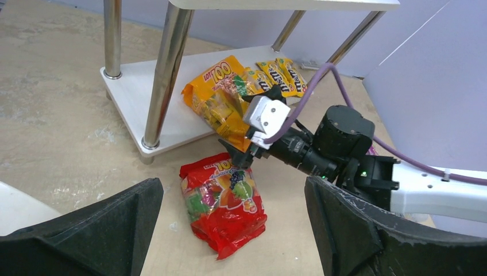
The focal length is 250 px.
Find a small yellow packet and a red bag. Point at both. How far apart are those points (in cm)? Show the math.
Small yellow packet: pixel (269, 66), depth ≈ 64.4 cm
Red bag: pixel (220, 194), depth ≈ 41.6 cm
Offset across the image ≈ 30.1 cm
Depth offset = 64.4 - 41.6 = 22.8 cm
Total distance = √(offset across the image² + depth offset²) = √(30.1² + 22.8²) = 37.8 cm
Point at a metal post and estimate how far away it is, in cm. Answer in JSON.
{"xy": [178, 15], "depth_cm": 22.6}
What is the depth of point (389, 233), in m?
0.07
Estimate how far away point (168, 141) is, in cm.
43.8
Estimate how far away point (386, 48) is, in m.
0.92
